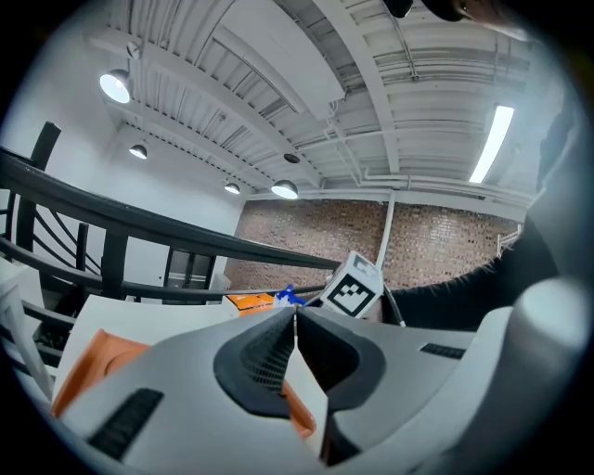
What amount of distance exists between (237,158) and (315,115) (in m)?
4.940

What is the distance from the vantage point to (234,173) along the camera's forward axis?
6.916 metres

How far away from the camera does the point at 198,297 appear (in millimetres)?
784

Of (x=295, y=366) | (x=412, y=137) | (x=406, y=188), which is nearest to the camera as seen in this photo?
(x=295, y=366)

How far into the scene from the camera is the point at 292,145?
4301 millimetres

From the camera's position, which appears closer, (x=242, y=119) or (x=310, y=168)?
(x=242, y=119)

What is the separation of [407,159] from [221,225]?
10.656 meters

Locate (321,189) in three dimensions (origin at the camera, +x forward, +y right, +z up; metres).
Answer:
(5.878, 0.979, 2.094)

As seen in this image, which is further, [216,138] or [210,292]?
[216,138]

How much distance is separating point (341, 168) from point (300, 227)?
3077 millimetres

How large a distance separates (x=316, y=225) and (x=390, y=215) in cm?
291.7

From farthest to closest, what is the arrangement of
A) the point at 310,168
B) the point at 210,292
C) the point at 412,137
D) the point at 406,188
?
the point at 310,168 → the point at 406,188 → the point at 412,137 → the point at 210,292

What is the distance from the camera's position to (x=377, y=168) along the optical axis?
166.15 inches

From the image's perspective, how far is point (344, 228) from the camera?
5.128m

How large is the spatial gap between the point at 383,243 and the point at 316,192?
355.7 centimetres

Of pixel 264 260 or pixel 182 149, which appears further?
pixel 182 149

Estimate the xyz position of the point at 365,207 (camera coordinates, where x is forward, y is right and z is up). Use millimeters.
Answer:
(4811, 2429, 1116)

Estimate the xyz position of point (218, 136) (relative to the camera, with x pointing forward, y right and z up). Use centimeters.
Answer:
(439.7, -319.4, 401.0)

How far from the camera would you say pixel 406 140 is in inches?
107.80

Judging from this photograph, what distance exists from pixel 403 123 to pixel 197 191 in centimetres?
1000.0

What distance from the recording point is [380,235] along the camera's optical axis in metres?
4.288

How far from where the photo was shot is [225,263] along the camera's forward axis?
10270 mm

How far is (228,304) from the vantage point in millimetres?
546
